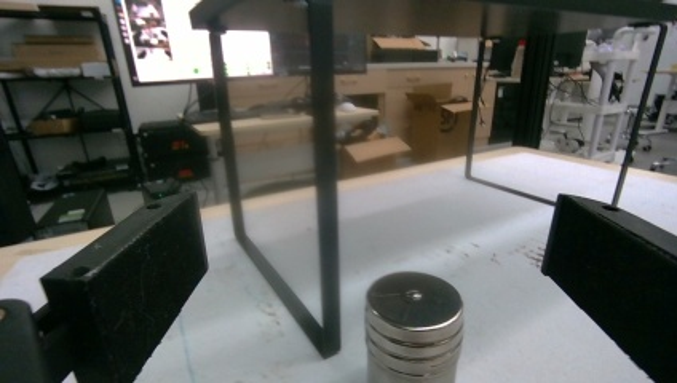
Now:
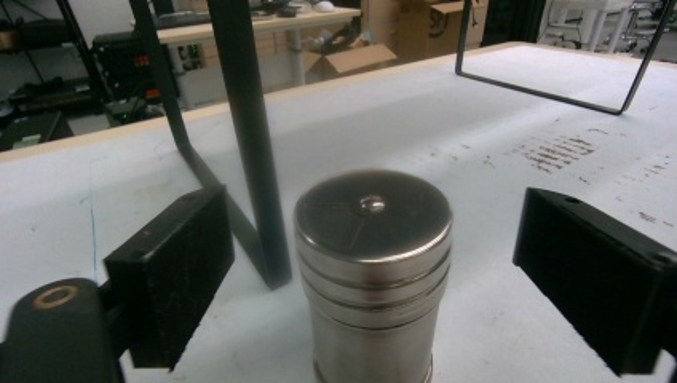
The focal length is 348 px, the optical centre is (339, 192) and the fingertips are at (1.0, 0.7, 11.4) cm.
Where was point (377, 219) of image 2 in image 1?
[418, 305]
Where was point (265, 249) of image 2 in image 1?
[326, 327]
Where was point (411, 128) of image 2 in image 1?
[429, 227]
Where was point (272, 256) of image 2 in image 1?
[329, 331]
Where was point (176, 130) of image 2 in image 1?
[236, 219]
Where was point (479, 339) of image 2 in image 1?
out of view
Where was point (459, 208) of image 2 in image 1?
[470, 298]
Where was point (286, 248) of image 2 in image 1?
[340, 324]
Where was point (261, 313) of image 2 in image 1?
[316, 376]
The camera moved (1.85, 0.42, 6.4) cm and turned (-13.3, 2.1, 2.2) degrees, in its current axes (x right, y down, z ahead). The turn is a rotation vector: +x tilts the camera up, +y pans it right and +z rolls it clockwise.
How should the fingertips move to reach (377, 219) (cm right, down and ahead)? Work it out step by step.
Same point in image 1: (418, 305)
Lens distortion: small
With the camera's turn undone = (418, 305) rotated by (13.3, -2.1, -2.2) degrees = (404, 217)
Shift in x = 404 - 377 = 27 px
Pixels from centre = 404 - 339 = 65 px
Depth = (focal length · move right - pixels from centre · move ahead) / shift = (348 · 1.85 - 65 · 6.4) / 27 = (643.8 - 416) / 27 = 227.8 / 27 = 8.4 cm
Right of the camera = (x - centre x) · depth / focal length = (377 - 339) · 8.4 / 348 = 0.9 cm
Down from the camera = (y - centre y) · depth / focal length = (219 - 192) · 8.4 / 348 = 0.7 cm
From the fingertips = (right, down, depth) - fingertips = (0.9, 0.7, 8.4) - (1.0, 0.7, 11.4) = (-0.1, 0.0, -3.0) cm
Would closing now pinch that exact spot? maybe
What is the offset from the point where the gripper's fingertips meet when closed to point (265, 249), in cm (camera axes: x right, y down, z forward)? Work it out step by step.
Same point in image 1: (326, 327)
Lens distortion: small
With the camera's turn undone = (326, 327) rotated by (13.3, -2.1, -2.2) degrees = (318, 241)
Shift in x = 318 - 265 = 53 px
Pixels from centre = 318 - 339 = -21 px
Depth = (focal length · move right - pixels from centre · move ahead) / shift = (348 · 1.85 - (-21) · 6.4) / 53 = (643.8 - (-134.4)) / 53 = 778.2 / 53 = 14.7 cm
Right of the camera = (x - centre x) · depth / focal length = (265 - 339) · 14.7 / 348 = -3.1 cm
Down from the camera = (y - centre y) · depth / focal length = (249 - 192) · 14.7 / 348 = 2.4 cm
From the fingertips = (right, down, depth) - fingertips = (-3.1, 2.4, 14.7) - (1.0, 0.7, 11.4) = (-4.1, 1.7, 3.3) cm
Would closing now pinch that exact spot? no
